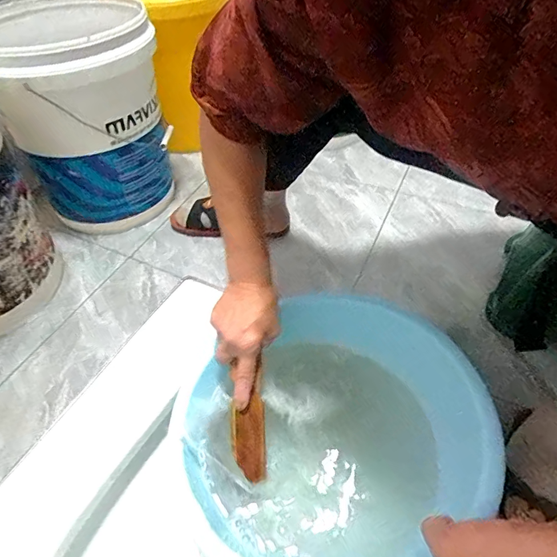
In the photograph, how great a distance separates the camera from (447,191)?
876 mm

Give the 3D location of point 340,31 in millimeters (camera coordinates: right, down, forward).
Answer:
(36, -145, 235)

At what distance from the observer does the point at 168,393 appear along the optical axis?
56.9cm

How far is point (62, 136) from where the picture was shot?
1.944ft

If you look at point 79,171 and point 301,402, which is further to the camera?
point 79,171

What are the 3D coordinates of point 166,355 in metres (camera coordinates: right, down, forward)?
(-0.174, 0.119, 0.616)

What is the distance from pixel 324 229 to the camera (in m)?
0.804

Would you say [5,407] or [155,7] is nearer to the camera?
[5,407]

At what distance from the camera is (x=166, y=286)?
2.292 ft

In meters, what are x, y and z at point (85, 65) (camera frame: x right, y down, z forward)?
(-0.272, -0.300, 0.540)

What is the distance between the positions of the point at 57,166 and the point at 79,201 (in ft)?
0.255

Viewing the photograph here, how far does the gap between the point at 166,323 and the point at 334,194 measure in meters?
0.449

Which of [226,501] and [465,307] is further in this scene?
[465,307]

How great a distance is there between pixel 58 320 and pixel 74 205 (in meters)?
0.208

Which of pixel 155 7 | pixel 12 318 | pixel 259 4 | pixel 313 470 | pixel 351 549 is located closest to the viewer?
pixel 259 4

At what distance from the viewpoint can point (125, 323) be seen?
645 millimetres

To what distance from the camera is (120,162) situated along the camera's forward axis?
2.241ft

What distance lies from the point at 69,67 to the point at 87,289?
13.80 inches

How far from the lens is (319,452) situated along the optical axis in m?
0.472

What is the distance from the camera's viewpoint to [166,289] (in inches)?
27.40

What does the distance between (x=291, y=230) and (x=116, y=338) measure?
375 mm

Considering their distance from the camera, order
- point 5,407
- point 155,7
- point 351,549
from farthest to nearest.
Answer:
point 155,7 → point 5,407 → point 351,549

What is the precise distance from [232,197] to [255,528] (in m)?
0.345
